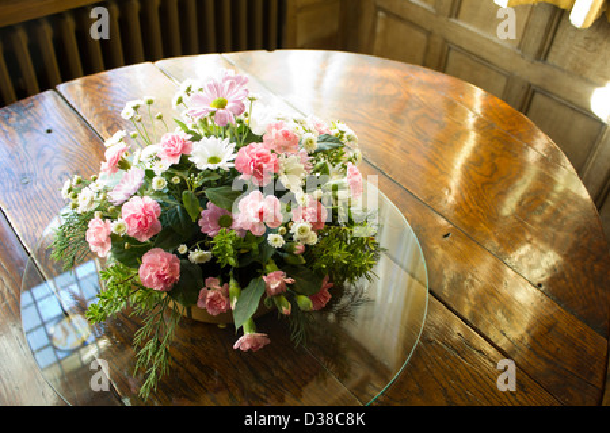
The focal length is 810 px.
[request] Estimate the camera's range to the surface at (431,256). Tell me briefly.
[reply] Roughly 1186 mm from the viewpoint.
[request] Estimate the camera's range to the floral arrangement. Tell me briefly.
[reply] Roughly 977 mm from the viewpoint.
[request] Estimate the camera's range to the green foliage at (156,344). Tell me briefly.
[reply] Roughly 1021 mm from the viewpoint.
[request] Estimate the camera's range to the white chrysanthemum at (213,153). Tell me briefly.
[reply] Roughly 969 mm from the viewpoint.
[request] Estimate the camera's range to the surface at (500,209). Tell me briefly.
[reply] Roughly 1274 mm from the viewpoint.
